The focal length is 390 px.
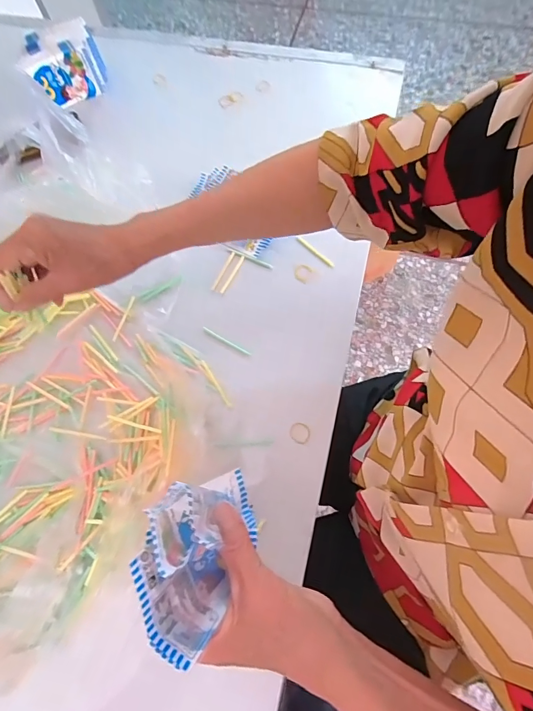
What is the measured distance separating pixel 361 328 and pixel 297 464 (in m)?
0.844

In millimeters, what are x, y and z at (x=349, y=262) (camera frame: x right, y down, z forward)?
(100, -112, 472)

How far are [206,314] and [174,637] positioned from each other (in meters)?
0.324

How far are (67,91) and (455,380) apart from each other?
67.6 cm

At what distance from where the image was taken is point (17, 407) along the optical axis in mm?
426

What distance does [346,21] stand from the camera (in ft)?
5.761

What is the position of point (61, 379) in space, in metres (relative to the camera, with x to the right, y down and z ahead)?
(-0.228, 0.026, 0.435)

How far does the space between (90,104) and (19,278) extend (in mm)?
426

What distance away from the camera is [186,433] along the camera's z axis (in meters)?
0.399

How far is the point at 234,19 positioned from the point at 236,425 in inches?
81.85

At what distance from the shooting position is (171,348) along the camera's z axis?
1.455ft

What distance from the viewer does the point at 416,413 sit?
0.363 meters

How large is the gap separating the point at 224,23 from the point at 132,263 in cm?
197.0

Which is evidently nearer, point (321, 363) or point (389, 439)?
point (389, 439)

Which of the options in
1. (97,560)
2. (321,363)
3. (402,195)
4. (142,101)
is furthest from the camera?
(142,101)

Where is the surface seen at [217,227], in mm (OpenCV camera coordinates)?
(-45, -116, 355)

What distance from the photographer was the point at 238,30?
172.8 centimetres

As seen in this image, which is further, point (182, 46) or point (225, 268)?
point (182, 46)

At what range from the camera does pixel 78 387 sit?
0.430 metres

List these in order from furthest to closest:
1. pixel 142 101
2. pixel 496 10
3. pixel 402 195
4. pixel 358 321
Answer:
1. pixel 496 10
2. pixel 358 321
3. pixel 142 101
4. pixel 402 195

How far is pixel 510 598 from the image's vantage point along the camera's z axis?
0.687 ft

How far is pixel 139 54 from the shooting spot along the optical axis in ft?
2.003

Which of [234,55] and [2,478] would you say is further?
[234,55]
